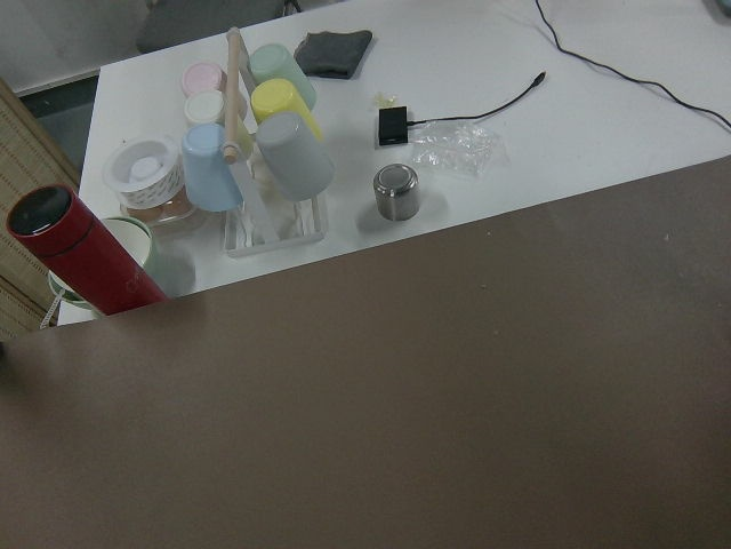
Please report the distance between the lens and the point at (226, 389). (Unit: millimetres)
479

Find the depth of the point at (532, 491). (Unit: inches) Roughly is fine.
15

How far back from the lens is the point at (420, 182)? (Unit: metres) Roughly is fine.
0.74

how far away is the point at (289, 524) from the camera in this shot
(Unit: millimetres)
406

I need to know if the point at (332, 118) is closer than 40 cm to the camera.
no

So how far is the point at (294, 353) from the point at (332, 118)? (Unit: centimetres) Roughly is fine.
48

